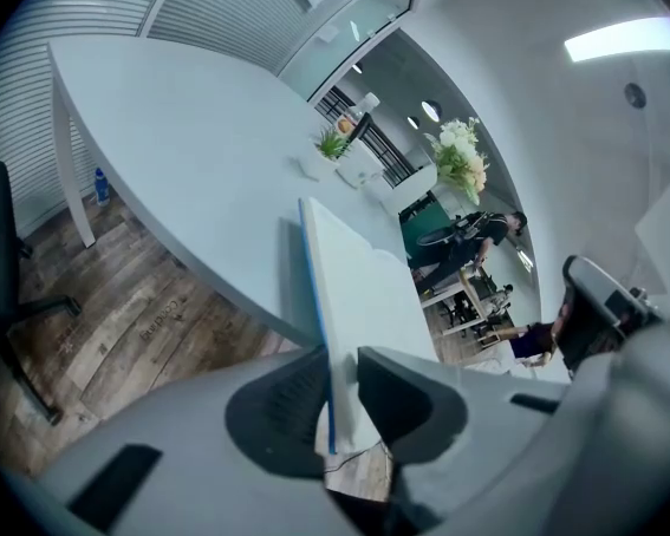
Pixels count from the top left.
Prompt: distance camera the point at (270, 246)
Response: Depth: 156 millimetres.

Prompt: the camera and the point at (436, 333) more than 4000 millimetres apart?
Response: No

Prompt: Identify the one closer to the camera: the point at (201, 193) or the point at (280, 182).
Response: The point at (201, 193) is nearer.

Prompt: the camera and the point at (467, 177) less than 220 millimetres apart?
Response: No

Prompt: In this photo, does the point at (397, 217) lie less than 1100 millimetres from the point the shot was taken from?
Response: Yes

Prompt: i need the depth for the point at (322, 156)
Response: 246 millimetres or so.

